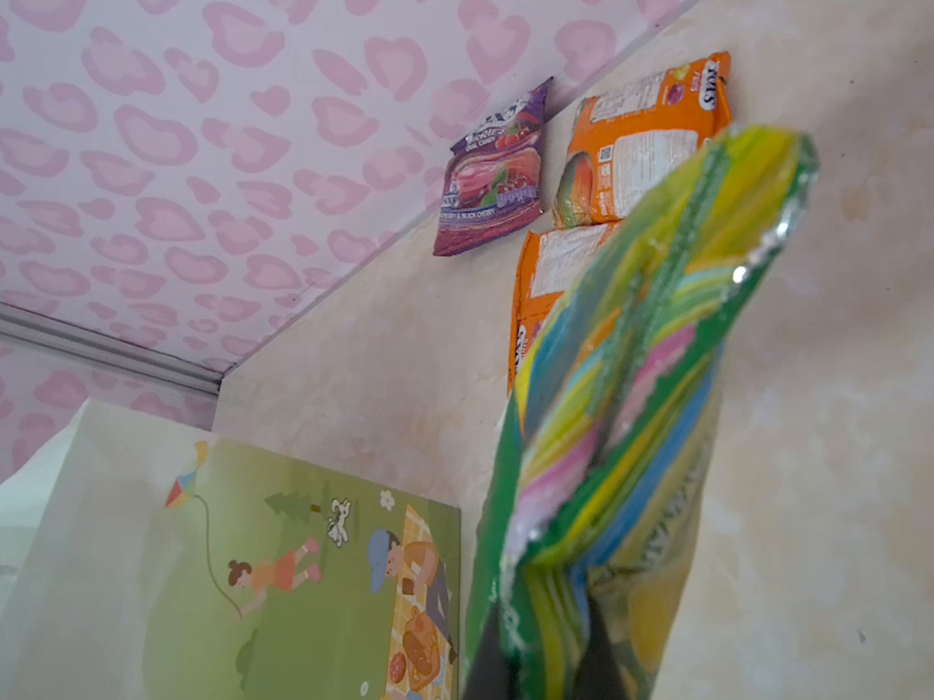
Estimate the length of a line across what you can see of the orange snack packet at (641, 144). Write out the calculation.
True size ≈ 13.1 cm
Opposite edges: (562, 173), (730, 113)
Size in the image = √((730 - 562)² + (173 - 113)²) = 178 px
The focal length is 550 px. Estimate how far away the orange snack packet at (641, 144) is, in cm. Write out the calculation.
Distance = focal length · true size / size in the image = 550 · 13.1 / 178 = 40.5 cm
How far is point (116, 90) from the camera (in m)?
0.526
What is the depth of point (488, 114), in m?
0.588
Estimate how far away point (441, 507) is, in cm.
43.1
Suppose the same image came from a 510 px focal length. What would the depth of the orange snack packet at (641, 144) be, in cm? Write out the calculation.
Distance = focal length · true size / size in the image = 510 · 13.1 / 178 = 37.5 cm
